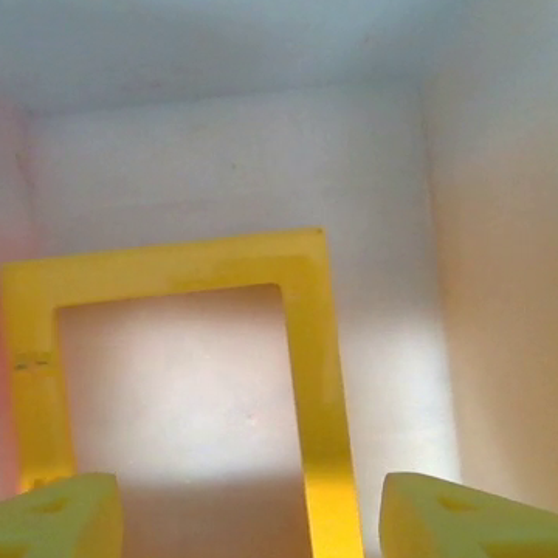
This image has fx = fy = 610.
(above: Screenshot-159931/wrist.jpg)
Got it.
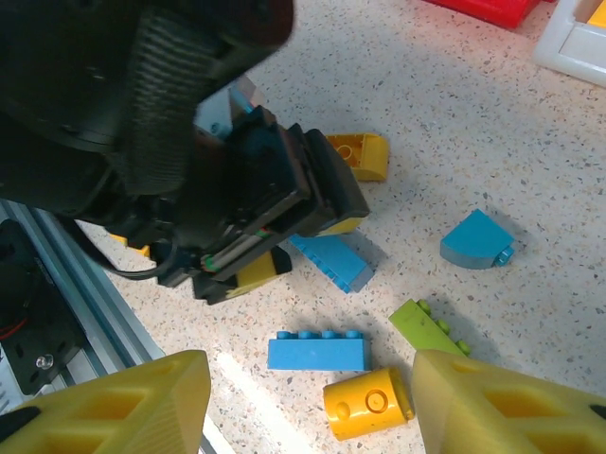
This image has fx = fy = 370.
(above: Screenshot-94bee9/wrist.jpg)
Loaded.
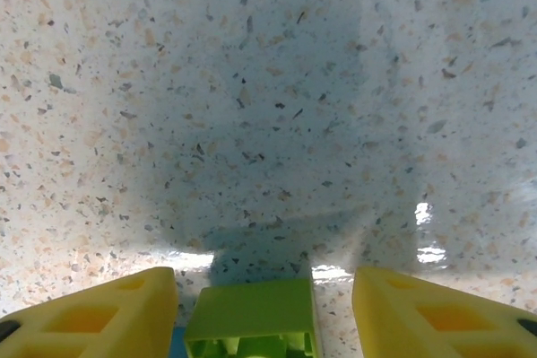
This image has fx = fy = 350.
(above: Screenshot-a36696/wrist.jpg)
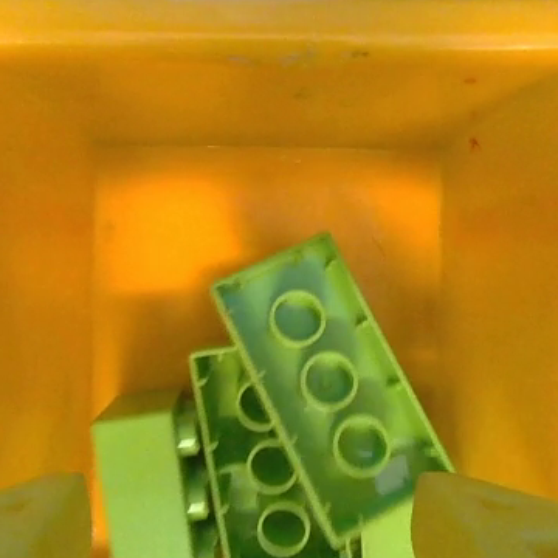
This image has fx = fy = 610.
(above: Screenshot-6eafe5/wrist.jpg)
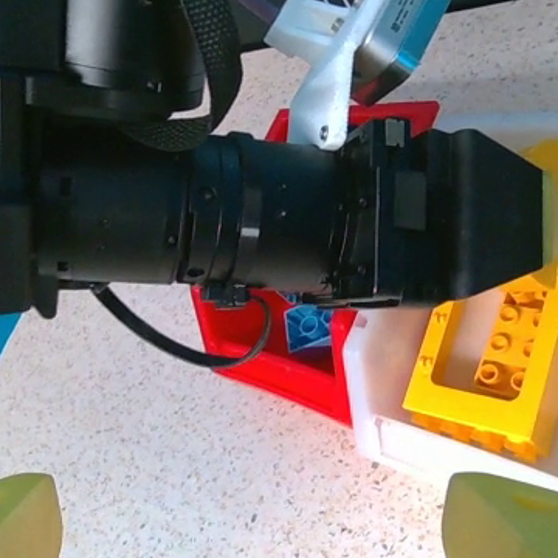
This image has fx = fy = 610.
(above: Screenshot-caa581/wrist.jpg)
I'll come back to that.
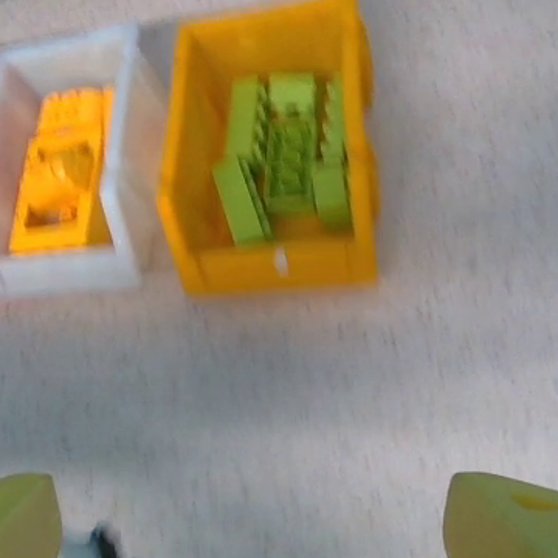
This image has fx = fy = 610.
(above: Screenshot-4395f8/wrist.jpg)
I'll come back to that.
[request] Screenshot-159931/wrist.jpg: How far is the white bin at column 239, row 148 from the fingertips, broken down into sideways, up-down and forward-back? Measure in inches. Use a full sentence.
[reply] Move the gripper 0.1 inches to the left, 1.4 inches up and 3.2 inches forward.
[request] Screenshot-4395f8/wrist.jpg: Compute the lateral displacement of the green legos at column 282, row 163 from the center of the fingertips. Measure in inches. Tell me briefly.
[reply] 1.0 inches to the right or so.
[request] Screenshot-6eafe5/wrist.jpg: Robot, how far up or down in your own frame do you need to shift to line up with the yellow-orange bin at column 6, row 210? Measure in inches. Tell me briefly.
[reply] Move 1.3 inches up.
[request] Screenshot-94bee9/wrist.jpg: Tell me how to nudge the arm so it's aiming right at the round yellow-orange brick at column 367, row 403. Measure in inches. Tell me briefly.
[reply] Roughly 1.4 inches to the right and 4.5 inches down.
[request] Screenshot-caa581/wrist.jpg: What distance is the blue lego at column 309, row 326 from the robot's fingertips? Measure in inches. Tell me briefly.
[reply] Close to 11.7 inches.
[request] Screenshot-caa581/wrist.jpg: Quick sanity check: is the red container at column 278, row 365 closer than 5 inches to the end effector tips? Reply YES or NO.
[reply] NO
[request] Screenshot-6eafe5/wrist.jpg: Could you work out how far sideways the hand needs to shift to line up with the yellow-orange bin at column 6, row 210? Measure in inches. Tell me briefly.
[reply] Best guess: 1.8 inches to the left.
